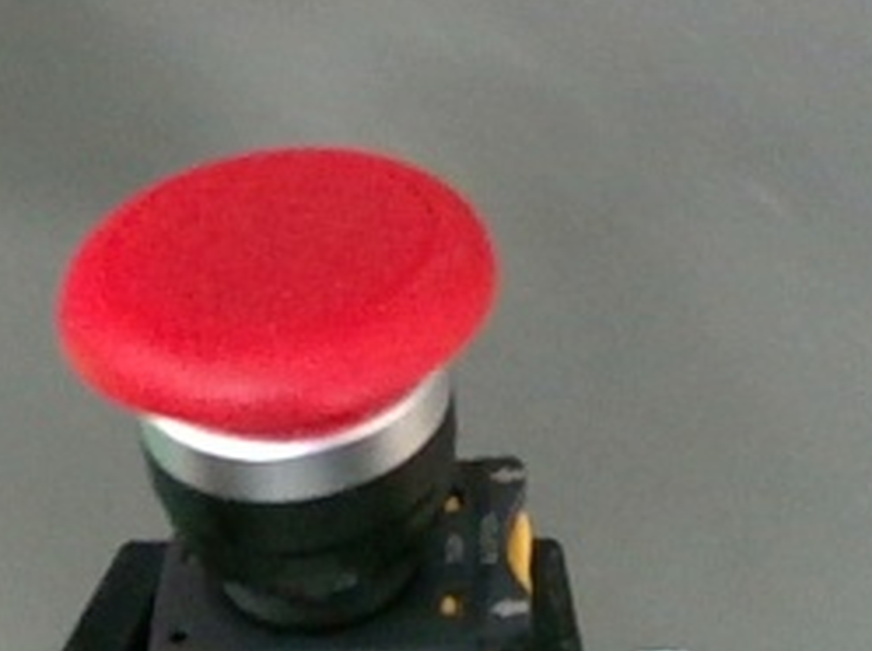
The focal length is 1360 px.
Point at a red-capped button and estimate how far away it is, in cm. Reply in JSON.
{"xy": [271, 295], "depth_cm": 11.9}
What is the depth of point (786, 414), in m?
0.251
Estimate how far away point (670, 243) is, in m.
0.234
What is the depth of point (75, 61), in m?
0.231
